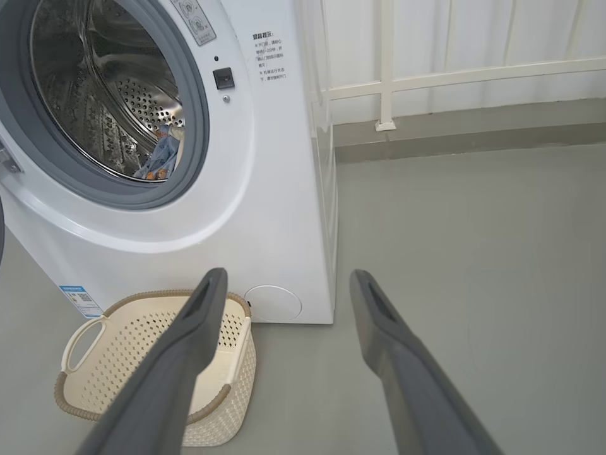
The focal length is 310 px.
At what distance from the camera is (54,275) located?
22.81 inches

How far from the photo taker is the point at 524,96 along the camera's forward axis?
3.678 feet

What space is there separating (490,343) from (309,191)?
383mm

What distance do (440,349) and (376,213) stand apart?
414 mm

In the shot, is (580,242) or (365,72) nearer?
(580,242)

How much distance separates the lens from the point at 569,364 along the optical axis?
46.7cm

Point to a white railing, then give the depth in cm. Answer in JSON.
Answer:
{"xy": [475, 74], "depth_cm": 99.4}

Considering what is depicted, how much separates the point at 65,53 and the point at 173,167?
311 mm

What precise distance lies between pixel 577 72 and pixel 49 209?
1449 mm

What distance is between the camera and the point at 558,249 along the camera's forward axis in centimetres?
65.5

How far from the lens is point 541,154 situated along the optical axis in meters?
1.000

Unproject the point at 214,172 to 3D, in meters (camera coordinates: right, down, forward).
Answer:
(-0.123, -0.077, 0.425)

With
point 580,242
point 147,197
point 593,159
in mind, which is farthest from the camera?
point 593,159

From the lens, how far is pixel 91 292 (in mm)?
594

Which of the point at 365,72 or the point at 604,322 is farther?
the point at 365,72

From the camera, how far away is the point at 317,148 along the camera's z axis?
0.392 metres

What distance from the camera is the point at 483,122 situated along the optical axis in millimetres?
1083

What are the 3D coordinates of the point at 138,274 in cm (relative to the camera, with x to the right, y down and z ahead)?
(-29.8, 8.6, 54.1)
